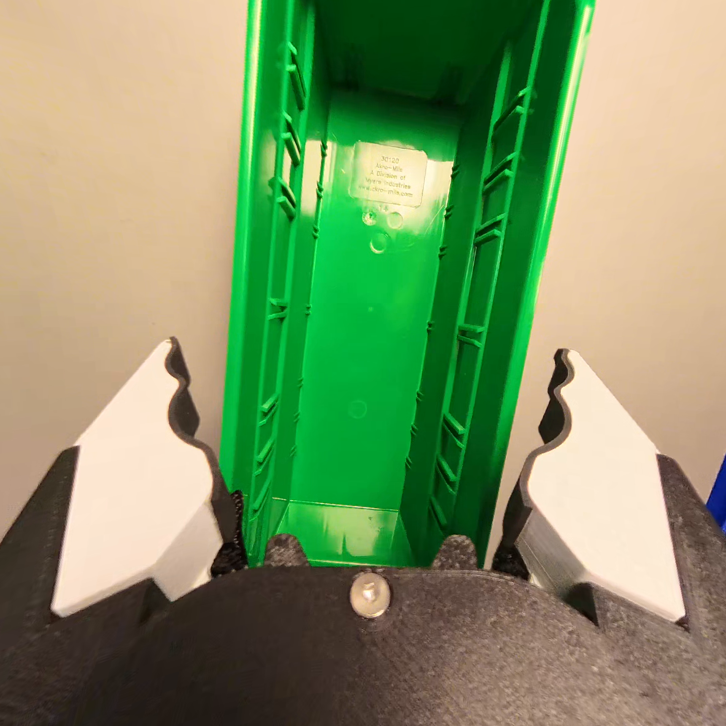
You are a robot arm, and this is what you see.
Work out how far pixel column 459, row 516 is from the camera's viewpoint.
A) 5.8 inches
B) 12.6 inches
C) 27.5 inches
D) 2.7 inches
A)
Of the two, pixel column 217, row 437 and pixel column 606, row 495, which one is farther back?
A) pixel column 606, row 495
B) pixel column 217, row 437
B)
Let me know the depth of pixel column 15, row 179.
A) 1.7 inches
B) 0.8 inches
C) 7.9 inches
D) 3.7 inches
C)
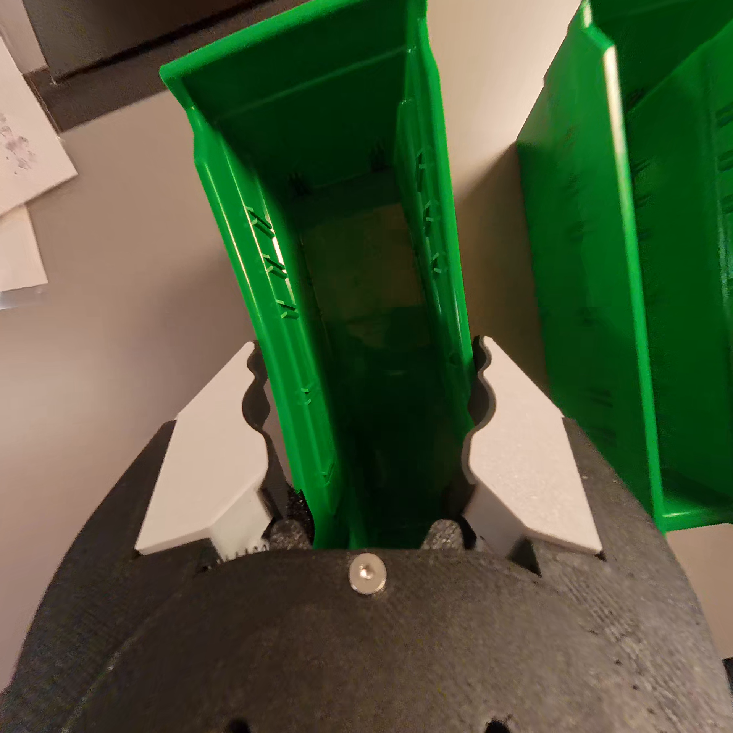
Work out how far pixel column 390, row 243 is from the camera's viewpoint.
A) 17.9 inches
B) 4.1 inches
C) 8.6 inches
D) 37.3 inches
C)
Of the two, pixel column 136, row 508 and pixel column 651, row 343, which one is farther back?
A) pixel column 136, row 508
B) pixel column 651, row 343
B)
Let me know the depth of pixel column 215, row 264.
A) 6.6 inches
B) 9.5 inches
B)
